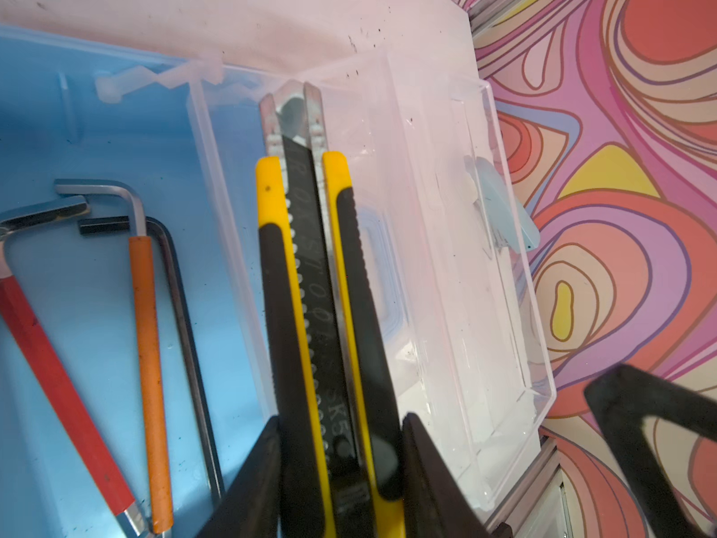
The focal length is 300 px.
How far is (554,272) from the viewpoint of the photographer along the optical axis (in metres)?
0.544

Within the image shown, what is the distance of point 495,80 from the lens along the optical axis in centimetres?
58.6

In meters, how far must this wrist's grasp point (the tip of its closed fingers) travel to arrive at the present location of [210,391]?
0.140

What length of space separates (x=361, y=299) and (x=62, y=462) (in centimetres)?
18.7

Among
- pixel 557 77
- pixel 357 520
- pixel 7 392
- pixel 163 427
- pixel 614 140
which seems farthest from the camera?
pixel 557 77

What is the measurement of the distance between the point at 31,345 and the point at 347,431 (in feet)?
0.549

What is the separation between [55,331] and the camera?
148 millimetres

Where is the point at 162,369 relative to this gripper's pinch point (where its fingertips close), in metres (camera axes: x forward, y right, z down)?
(0.085, -0.114, 0.009)

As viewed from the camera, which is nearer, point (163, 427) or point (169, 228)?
point (163, 427)

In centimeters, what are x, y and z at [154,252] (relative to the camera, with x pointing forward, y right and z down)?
(18.1, -13.0, -1.0)

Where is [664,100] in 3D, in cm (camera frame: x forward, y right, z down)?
(43.1, 40.7, -21.1)

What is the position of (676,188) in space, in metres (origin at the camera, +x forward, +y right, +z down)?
(0.430, 0.420, -0.101)

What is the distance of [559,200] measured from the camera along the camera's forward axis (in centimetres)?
52.9

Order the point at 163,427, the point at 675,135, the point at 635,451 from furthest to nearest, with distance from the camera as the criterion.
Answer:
the point at 675,135
the point at 163,427
the point at 635,451

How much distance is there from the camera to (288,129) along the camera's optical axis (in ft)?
0.294

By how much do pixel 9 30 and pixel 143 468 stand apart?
0.204 m

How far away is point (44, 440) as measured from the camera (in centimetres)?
14.2

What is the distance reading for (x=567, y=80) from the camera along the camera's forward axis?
0.506 metres

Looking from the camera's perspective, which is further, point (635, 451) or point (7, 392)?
point (7, 392)

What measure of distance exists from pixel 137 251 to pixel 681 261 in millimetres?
617

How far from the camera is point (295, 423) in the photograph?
0.239ft

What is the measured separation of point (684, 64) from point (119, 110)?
629mm

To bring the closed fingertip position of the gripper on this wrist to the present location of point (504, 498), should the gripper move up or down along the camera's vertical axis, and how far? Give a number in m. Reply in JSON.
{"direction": "down", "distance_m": 0.250}

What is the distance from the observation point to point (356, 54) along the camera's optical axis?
1.095ft

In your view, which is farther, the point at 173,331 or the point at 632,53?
the point at 632,53

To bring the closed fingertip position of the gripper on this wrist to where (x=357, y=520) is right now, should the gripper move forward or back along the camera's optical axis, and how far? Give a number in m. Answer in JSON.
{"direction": "back", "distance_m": 0.022}
